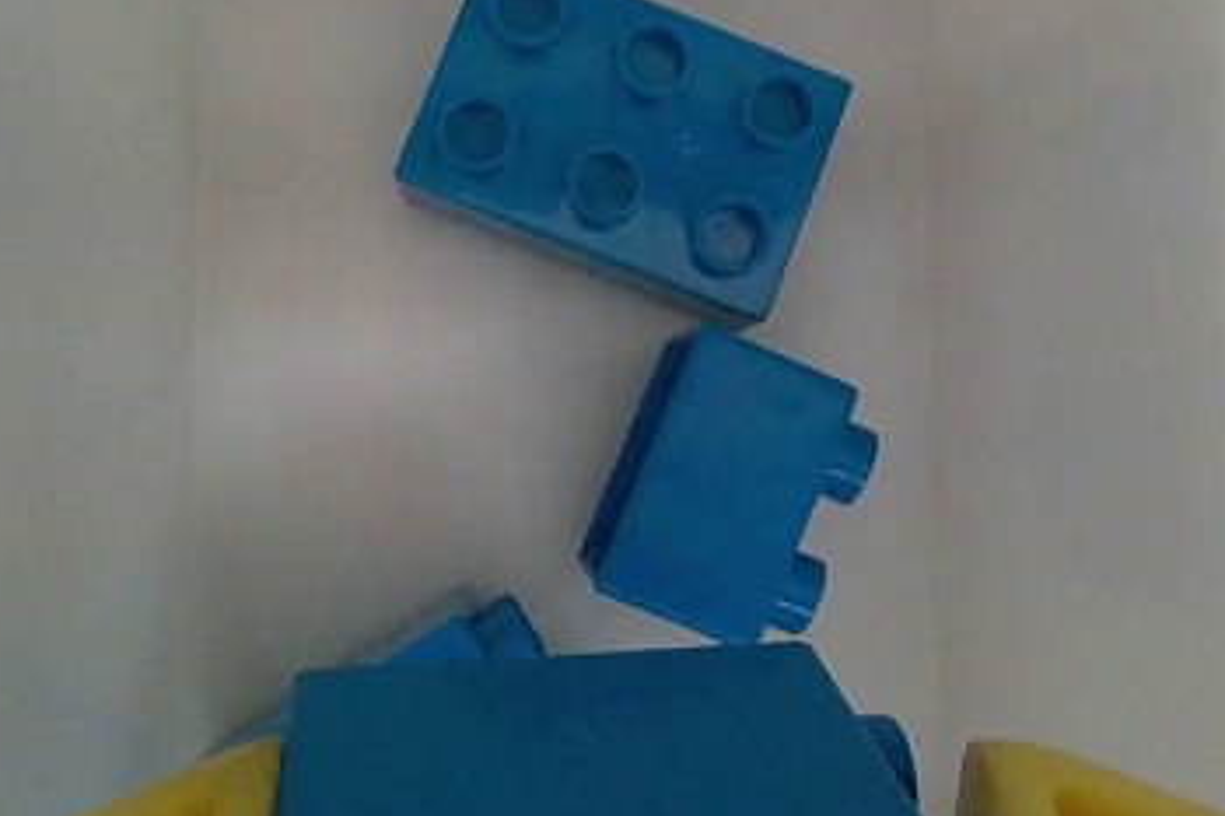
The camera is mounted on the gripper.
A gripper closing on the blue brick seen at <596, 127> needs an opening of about 0.032 m.
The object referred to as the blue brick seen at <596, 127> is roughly 0.047 m long.
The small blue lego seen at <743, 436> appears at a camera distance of 0.150 m.
